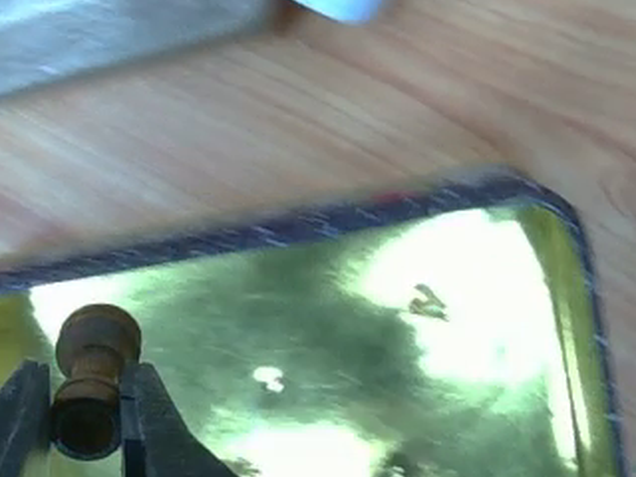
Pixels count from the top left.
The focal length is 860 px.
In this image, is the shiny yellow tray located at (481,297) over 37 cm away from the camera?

No

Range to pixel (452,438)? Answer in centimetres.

25.2

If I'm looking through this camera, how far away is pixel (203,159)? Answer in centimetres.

24.4

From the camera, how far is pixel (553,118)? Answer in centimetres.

23.8

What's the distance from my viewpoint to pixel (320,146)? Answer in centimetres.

24.2

